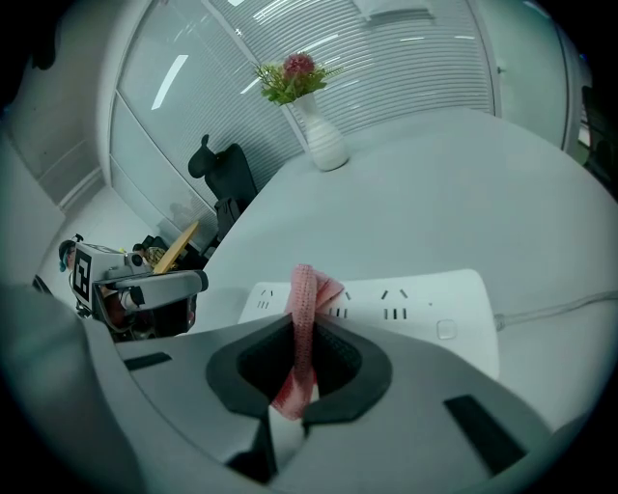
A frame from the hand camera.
the power strip @ [426, 293] z distance from camera (cm): 8.5
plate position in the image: not visible
cloth position in the image: [304, 293]
the surface at [294, 359] distance from lens (cm): 9.2
